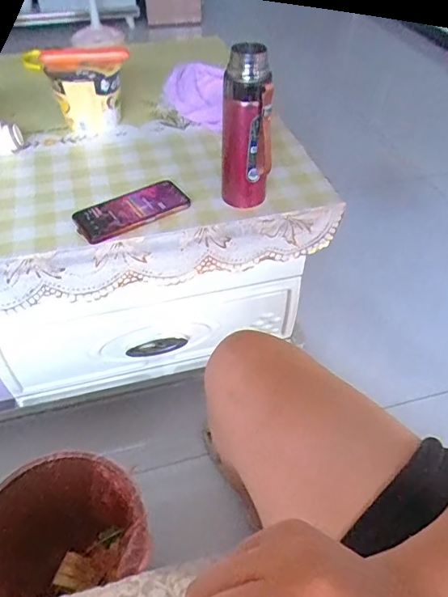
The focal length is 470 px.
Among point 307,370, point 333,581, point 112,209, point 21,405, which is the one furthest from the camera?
point 21,405

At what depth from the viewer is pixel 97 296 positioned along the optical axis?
0.72m

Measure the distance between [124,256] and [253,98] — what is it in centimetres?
28.2

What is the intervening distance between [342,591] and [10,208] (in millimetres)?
692

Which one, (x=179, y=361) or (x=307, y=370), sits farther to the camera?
(x=179, y=361)

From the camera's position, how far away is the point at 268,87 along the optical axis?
1.954ft

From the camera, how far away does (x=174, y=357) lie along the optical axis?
0.94 meters

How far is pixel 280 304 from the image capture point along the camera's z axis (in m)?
0.92

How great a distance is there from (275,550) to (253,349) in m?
0.34

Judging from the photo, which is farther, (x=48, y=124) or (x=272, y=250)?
(x=48, y=124)

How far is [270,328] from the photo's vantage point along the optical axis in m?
0.96

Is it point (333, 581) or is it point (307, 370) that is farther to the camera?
point (307, 370)

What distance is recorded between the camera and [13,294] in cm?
67.9

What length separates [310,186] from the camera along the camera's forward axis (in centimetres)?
76.8

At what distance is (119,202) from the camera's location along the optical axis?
70.6cm

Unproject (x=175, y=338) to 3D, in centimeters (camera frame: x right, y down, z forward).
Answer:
(-9.0, 7.5, 87.9)

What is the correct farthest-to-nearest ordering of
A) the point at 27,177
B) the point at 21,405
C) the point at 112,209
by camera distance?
the point at 21,405 > the point at 27,177 > the point at 112,209

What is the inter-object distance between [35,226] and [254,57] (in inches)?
14.92

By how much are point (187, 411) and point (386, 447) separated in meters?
0.65

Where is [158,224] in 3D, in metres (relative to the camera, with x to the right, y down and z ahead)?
(-0.094, -0.106, 0.676)

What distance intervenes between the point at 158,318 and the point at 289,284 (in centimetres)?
25.0

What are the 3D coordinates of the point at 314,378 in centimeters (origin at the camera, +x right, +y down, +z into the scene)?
(9.6, 8.4, 49.9)

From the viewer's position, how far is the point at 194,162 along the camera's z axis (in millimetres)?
807
